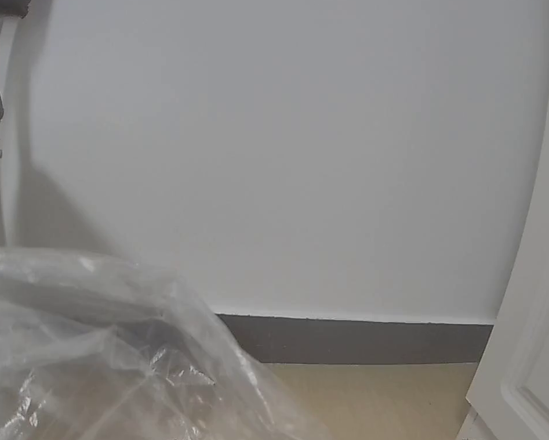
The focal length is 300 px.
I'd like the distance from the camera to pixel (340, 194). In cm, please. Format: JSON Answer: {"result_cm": 45.7}
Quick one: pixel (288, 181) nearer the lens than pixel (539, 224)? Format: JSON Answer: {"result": false}
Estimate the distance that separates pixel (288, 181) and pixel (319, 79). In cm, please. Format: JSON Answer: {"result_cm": 15.6}
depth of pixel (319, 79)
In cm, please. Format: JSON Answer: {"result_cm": 43.4}
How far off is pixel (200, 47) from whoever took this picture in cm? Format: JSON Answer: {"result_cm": 42.9}
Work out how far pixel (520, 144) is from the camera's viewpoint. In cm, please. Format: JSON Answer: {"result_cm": 43.3}
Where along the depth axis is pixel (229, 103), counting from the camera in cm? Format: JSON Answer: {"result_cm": 44.0}
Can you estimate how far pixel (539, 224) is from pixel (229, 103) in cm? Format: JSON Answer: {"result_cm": 41.6}
